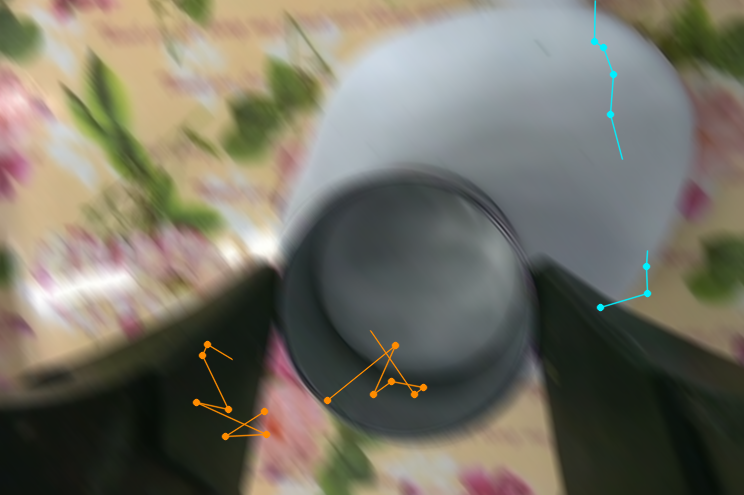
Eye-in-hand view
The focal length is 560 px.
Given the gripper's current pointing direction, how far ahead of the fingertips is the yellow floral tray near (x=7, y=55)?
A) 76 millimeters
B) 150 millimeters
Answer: A
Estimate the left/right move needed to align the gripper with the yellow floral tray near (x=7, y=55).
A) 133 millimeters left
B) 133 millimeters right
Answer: A
